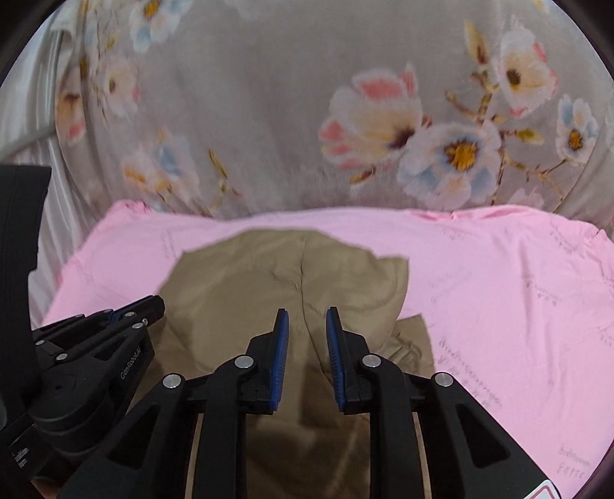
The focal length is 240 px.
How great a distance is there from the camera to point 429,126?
12.26 inches

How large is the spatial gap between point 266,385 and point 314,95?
0.383 metres

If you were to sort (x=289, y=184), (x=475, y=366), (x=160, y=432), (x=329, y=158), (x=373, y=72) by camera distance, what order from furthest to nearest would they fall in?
1. (x=289, y=184)
2. (x=329, y=158)
3. (x=373, y=72)
4. (x=475, y=366)
5. (x=160, y=432)

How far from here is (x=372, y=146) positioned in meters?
0.363

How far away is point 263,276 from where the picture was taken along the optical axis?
19.0 centimetres

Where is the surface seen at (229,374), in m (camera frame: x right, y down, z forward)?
(-0.026, 0.038, 0.067)

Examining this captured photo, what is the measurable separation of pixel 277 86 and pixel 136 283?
16.53 inches

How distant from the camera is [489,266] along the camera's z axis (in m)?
0.304

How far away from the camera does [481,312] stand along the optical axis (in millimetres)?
247

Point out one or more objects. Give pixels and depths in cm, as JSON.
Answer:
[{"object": "grey curtain", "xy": [269, 115], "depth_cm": 34.4}]

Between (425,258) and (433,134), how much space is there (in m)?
0.212

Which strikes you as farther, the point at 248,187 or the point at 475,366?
the point at 248,187

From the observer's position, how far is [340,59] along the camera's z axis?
0.258 metres

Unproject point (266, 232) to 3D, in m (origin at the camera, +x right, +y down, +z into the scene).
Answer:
(-0.045, -0.027, 0.245)

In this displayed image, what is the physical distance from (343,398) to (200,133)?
1.558ft

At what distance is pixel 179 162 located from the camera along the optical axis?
430 mm

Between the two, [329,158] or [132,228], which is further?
[132,228]

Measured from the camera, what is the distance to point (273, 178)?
0.440 m
